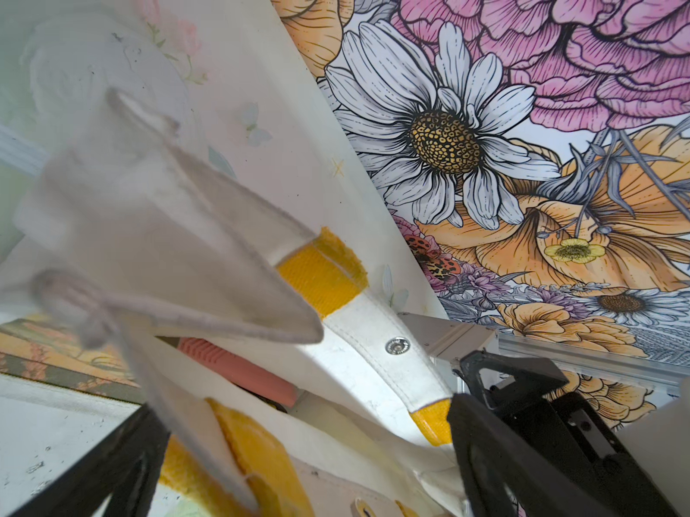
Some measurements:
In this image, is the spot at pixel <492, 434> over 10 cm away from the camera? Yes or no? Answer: No.
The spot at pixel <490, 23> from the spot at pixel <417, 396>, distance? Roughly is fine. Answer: 31 cm.
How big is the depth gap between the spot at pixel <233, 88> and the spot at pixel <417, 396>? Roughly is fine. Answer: 9 cm.
